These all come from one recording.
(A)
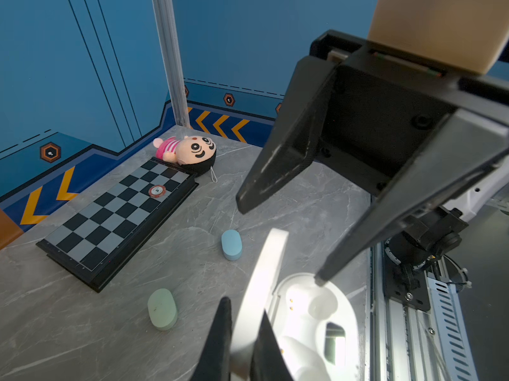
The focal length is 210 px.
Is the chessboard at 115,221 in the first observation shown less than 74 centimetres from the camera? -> yes
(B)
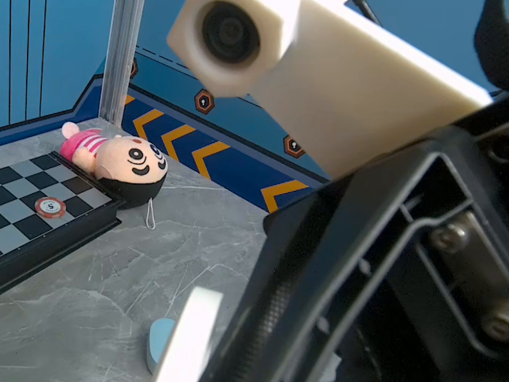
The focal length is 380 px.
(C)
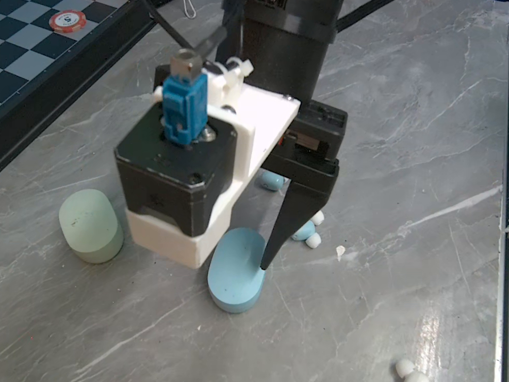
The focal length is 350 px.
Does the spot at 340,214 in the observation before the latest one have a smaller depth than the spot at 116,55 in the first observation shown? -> yes
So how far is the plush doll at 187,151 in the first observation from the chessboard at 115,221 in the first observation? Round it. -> 23 centimetres
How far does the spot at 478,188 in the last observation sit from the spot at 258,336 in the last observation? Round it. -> 25 centimetres
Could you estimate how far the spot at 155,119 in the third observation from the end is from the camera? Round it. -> 76 centimetres
